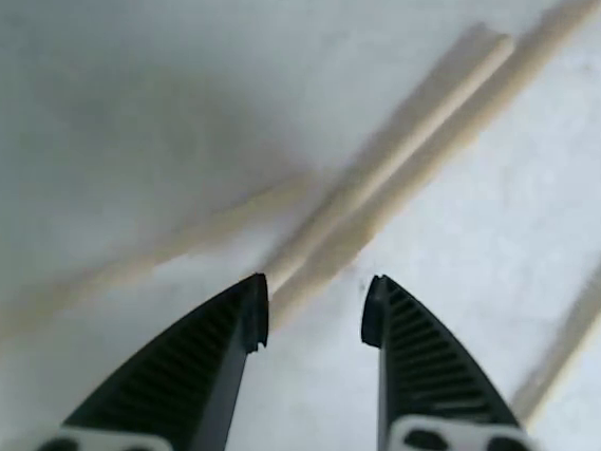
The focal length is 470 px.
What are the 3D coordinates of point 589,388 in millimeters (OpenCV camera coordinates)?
(87, 49, 143)

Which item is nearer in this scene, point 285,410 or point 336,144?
point 336,144

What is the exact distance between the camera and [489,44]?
10.9cm

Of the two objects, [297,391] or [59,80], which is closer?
[59,80]

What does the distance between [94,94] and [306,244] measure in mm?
63

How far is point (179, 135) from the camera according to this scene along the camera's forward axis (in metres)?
0.117

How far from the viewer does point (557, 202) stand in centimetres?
12.2

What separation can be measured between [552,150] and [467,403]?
0.220 feet

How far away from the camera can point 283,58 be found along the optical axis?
0.363 ft

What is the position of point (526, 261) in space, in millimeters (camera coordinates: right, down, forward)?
(61, 10, 128)

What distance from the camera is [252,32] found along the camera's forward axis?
109 millimetres

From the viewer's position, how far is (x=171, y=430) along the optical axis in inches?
3.25

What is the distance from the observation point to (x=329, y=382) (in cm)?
14.5

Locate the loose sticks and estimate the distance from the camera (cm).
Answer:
[416,118], 11.5 cm

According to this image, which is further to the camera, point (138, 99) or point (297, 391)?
point (297, 391)

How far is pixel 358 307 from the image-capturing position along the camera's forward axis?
135mm

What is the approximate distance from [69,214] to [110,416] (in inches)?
2.42

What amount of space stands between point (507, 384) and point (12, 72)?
158mm
